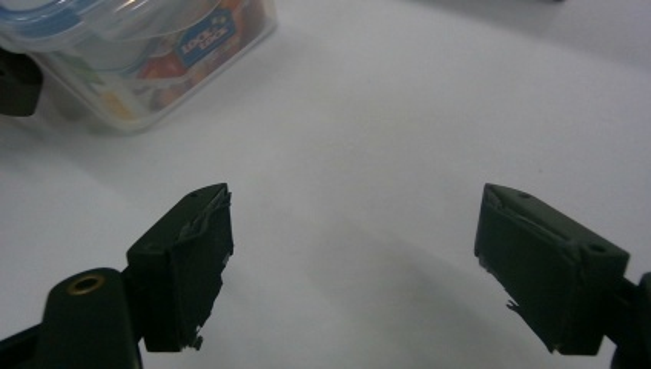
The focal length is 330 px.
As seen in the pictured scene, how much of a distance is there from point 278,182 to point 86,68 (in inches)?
3.53

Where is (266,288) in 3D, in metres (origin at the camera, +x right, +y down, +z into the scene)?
(-0.023, 0.041, 0.132)

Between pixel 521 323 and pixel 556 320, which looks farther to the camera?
pixel 521 323

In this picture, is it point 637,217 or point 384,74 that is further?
point 384,74

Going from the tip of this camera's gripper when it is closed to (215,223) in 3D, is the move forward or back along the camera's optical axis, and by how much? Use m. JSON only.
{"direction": "back", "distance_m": 0.030}

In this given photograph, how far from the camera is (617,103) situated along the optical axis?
6.33 inches

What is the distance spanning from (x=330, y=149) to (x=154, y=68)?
3.54 inches

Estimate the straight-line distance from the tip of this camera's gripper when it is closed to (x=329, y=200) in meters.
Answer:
0.036

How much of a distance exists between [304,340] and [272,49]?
156 millimetres

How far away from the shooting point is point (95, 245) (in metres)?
0.145

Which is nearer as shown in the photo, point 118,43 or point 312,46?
point 118,43

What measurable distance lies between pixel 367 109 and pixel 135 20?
0.353ft

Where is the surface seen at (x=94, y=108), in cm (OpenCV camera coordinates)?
(-10.9, -3.6, 15.7)

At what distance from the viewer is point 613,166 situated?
14.5 cm

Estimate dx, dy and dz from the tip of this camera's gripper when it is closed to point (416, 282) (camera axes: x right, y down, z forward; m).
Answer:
(0.027, 0.031, 0.017)

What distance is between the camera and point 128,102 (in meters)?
0.154

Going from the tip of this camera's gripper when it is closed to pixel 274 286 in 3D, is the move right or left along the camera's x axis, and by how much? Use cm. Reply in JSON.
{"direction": "left", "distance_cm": 2.9}

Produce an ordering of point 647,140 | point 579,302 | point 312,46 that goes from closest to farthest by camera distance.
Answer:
point 579,302
point 647,140
point 312,46

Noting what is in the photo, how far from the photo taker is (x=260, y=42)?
0.656ft

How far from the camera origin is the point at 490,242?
85 mm

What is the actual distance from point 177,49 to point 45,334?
0.139 meters

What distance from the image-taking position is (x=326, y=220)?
0.470 ft

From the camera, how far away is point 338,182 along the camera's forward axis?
152 millimetres

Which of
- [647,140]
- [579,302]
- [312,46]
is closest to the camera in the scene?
[579,302]

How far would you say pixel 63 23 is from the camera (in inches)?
4.52

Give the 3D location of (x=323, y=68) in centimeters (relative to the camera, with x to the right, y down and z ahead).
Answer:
(-0.1, -6.5, 18.6)

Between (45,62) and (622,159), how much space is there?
0.806 ft
